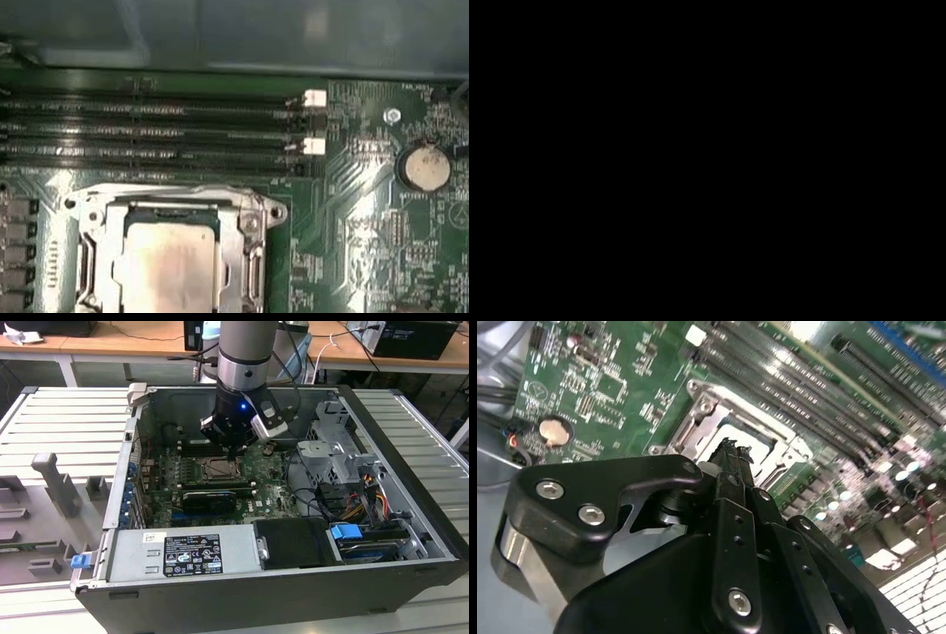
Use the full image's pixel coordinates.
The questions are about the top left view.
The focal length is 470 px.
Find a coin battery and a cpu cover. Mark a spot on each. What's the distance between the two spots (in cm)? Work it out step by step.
Coin battery: pixel (424, 167), depth: about 20.7 cm
Cpu cover: pixel (89, 260), depth: about 20.7 cm
Offset across the image: about 15.5 cm
Depth offset = 20.7 - 20.7 = 0.0 cm
Straight-line distance = sqrt(offset across the image^2 + depth offset^2) = sqrt(15.5^2 + 0.0^2) = 15.5 cm
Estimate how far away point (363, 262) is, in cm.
21.0
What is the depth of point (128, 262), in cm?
20.5
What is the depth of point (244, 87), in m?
0.215
